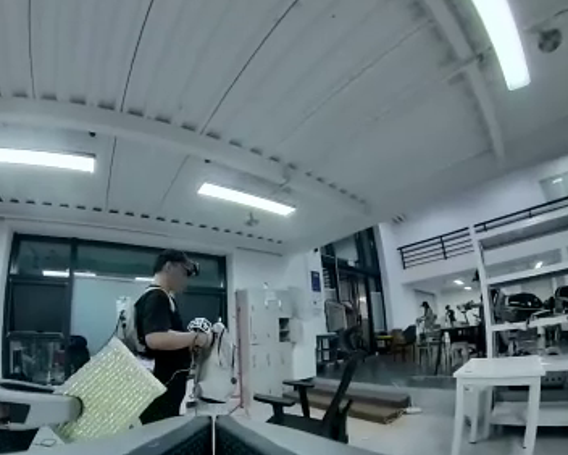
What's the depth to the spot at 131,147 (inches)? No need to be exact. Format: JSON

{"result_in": 95}

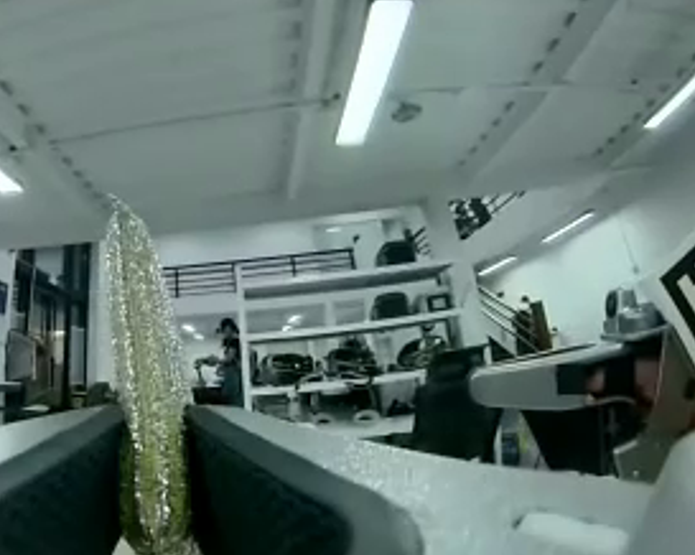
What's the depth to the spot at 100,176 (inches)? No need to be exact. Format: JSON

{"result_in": 123}

